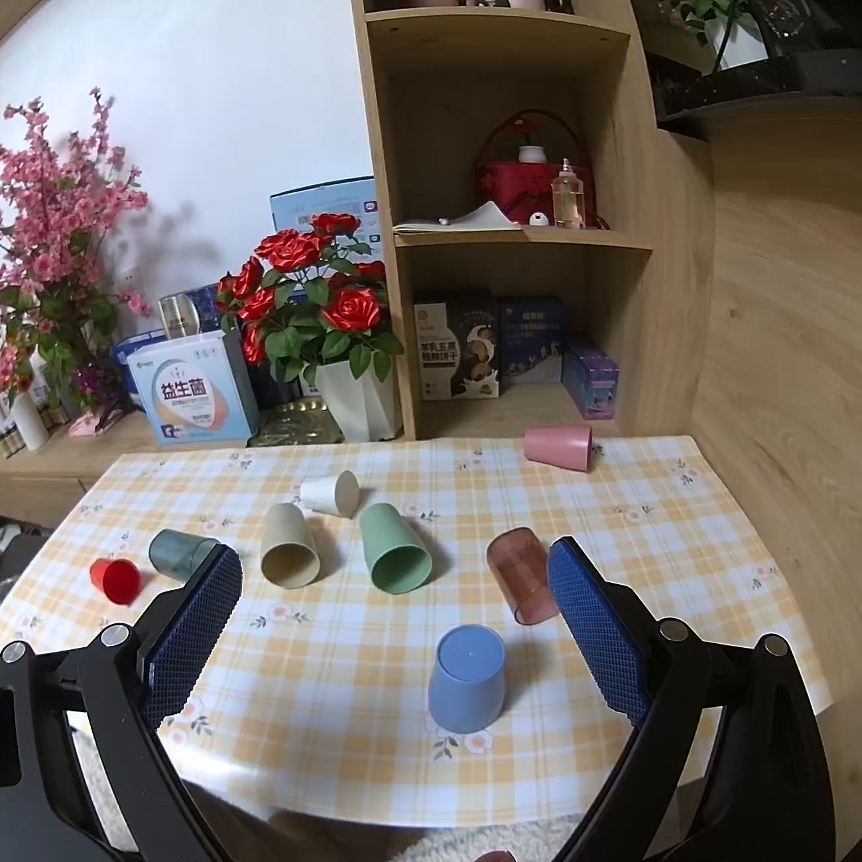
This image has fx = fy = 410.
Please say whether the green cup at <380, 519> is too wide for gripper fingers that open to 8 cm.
no
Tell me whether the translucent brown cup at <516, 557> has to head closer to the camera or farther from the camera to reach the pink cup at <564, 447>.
farther
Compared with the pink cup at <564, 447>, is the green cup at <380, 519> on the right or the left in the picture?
left
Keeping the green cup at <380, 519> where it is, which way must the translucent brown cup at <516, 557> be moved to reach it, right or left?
left
